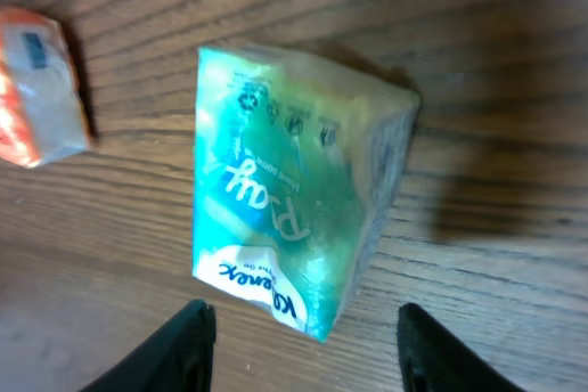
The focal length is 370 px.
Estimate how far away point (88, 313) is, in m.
0.216
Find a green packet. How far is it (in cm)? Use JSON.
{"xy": [303, 122], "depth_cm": 7.3}
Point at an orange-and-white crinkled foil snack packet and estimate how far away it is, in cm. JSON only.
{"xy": [19, 120], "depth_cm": 12.5}
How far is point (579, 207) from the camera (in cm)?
9.1
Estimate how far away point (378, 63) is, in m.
0.097
